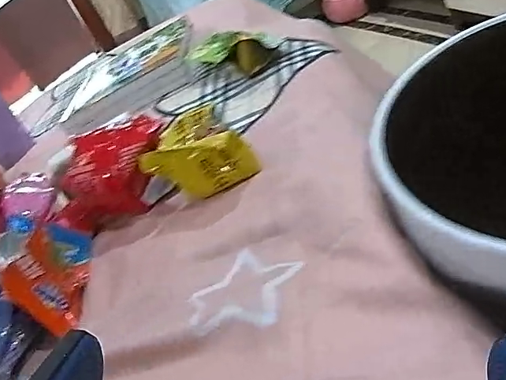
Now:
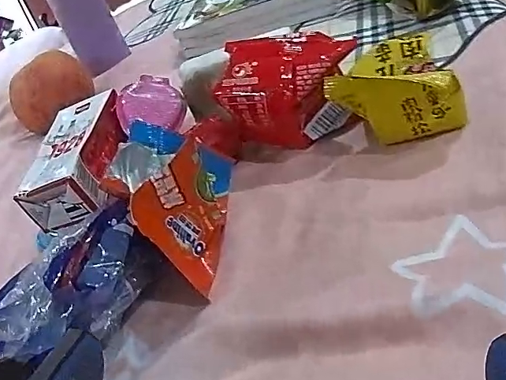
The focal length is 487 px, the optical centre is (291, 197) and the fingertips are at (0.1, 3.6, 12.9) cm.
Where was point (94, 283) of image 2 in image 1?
out of view
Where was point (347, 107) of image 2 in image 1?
[164, 175]
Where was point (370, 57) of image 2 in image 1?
[173, 130]
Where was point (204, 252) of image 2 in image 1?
[69, 308]
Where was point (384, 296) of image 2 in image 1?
[177, 324]
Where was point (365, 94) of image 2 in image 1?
[171, 163]
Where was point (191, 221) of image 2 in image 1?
[55, 285]
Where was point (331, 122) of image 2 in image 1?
[162, 188]
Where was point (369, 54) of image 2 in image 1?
[174, 127]
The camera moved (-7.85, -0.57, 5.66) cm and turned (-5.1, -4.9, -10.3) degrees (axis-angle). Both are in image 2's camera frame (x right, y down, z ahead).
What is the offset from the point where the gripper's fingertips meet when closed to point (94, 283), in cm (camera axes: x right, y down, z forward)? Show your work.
In image 1: out of view, so can't triangulate
Depth by eye ≈ 19.4 cm
Right of the camera ≈ -8.4 cm
Down from the camera ≈ 3.7 cm
Offset = (right, down, depth) - fingertips = (-8.4, 3.7, 19.4) - (0.1, 3.6, 12.9) = (-8.5, 0.1, 6.5) cm
Is that point where the fingertips would close? no
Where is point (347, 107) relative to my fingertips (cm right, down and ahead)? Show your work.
In image 1: (164, 175)
Lens distortion: small
With the camera's turn undone = (164, 175) rotated by (5.1, 4.9, 10.3) degrees = (216, 114)
Shift in x = 216 - 347 = -131 px
Pixels from centre = 216 - 291 = -75 px
Depth = (focal length * move right - pixels from centre * move ahead) / shift = (487 * (-7.85) - (-75) * 5.66) / (-131) = (-3822.95 - (-424.5)) / (-131) = -3398.45 / (-131) = 25.9 cm
Right of the camera = (x - centre x) * depth / focal length = (347 - 291) * 25.9 / 487 = 3.0 cm
Down from the camera = (y - centre y) * depth / focal length = (107 - 197) * 25.9 / 487 = -4.8 cm
Offset = (right, down, depth) - fingertips = (3.0, -4.8, 25.9) - (0.1, 3.6, 12.9) = (2.9, -8.4, 13.0) cm
Is that point where the fingertips would close? no
